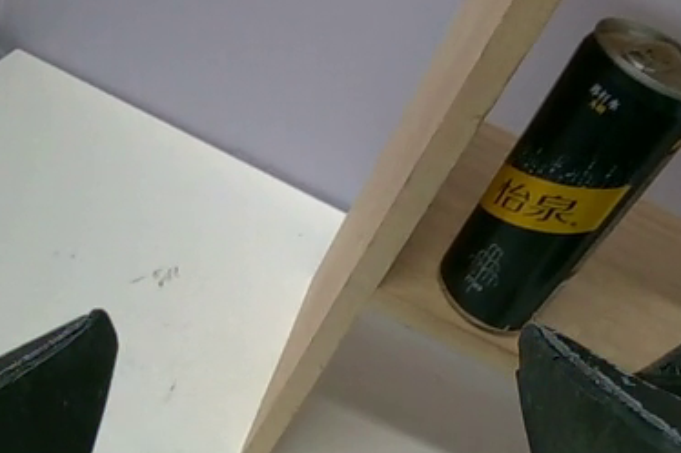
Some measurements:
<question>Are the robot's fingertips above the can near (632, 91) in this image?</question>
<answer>No.</answer>
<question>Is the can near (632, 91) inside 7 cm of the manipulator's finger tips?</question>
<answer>No.</answer>
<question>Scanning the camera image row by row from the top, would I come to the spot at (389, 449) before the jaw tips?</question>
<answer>No.</answer>
